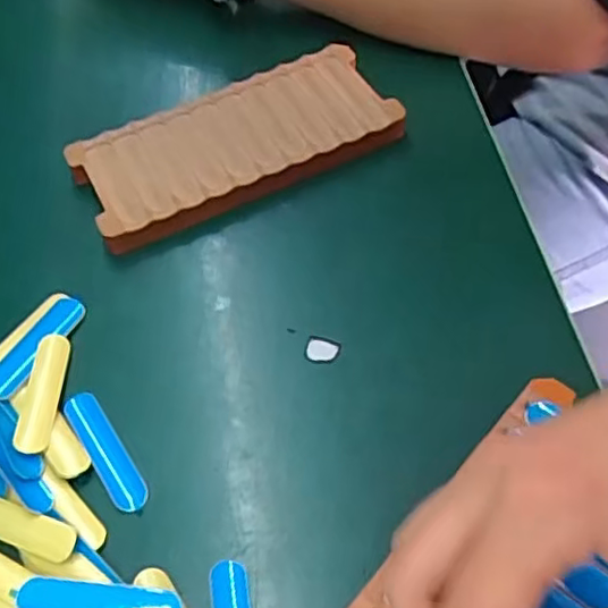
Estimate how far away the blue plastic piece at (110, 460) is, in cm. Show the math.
Edge pixels: (73, 396), (139, 512)
Physical size ≈ 5.9 cm
Size in the image = √((139 - 73)² + (512 - 396)²) = 133 px
Focal length ≈ 710 px
Depth = focal length × physical size / size in the image = 710 × 5.9 / 133 = 31.5 cm
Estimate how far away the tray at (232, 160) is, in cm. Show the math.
Edge pixels: (95, 220), (402, 104)
Physical size ≈ 18.3 cm
Size in the image = √((402 - 95)² + (220 - 104)²) = 328 px
Depth = focal length × physical size / size in the image = 710 × 18.3 / 328 = 39.6 cm
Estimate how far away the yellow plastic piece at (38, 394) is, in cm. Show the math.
Edge pixels: (52, 334), (25, 454)
Physical size ≈ 5.6 cm
Size in the image = √((52 - 25)² + (454 - 334)²) = 123 px
Depth = focal length × physical size / size in the image = 710 × 5.6 / 123 = 32.3 cm
